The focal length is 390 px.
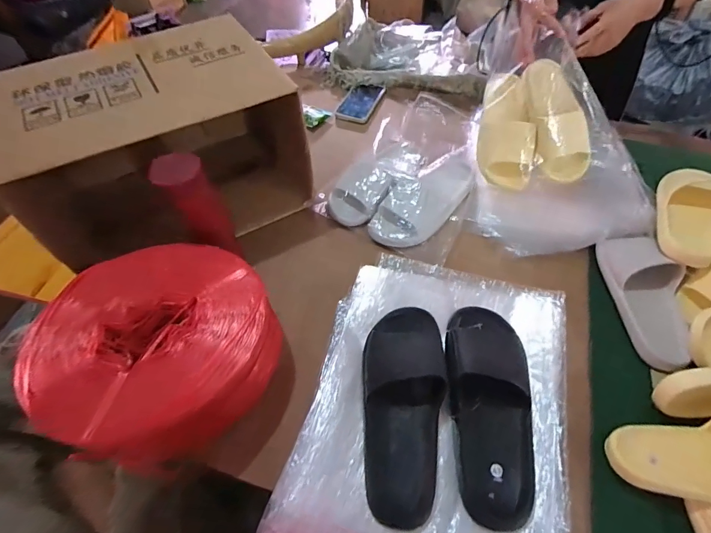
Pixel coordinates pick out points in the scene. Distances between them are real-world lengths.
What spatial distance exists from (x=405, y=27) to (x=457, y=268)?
92.5 cm

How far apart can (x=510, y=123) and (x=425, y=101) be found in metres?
0.22

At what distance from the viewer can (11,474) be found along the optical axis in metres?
0.76

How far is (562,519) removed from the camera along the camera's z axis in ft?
1.43

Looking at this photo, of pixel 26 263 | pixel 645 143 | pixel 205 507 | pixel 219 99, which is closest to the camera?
pixel 219 99

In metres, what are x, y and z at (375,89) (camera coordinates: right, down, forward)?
(0.058, -0.472, 1.026)

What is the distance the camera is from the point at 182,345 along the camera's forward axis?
1.617 feet

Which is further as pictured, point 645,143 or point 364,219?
point 645,143

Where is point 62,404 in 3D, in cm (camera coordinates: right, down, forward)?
(-32.6, 15.4, 45.9)

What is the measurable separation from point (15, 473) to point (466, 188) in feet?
3.33

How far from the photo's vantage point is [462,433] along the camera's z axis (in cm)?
48.8

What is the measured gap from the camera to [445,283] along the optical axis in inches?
24.13

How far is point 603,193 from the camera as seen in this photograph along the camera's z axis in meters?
0.74

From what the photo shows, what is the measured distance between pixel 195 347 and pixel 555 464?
0.47 metres

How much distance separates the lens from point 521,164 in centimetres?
73.9

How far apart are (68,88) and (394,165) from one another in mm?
532

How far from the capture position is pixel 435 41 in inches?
49.79

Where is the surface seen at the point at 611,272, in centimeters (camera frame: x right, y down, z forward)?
(43.6, 1.0, 62.7)

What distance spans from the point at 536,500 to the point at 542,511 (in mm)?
12

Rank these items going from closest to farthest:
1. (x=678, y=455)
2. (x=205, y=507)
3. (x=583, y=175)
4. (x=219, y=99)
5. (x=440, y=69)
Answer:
(x=678, y=455), (x=219, y=99), (x=205, y=507), (x=583, y=175), (x=440, y=69)

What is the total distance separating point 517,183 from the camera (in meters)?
0.77

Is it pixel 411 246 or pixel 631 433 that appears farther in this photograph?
pixel 411 246

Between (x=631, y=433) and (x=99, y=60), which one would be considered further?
(x=99, y=60)
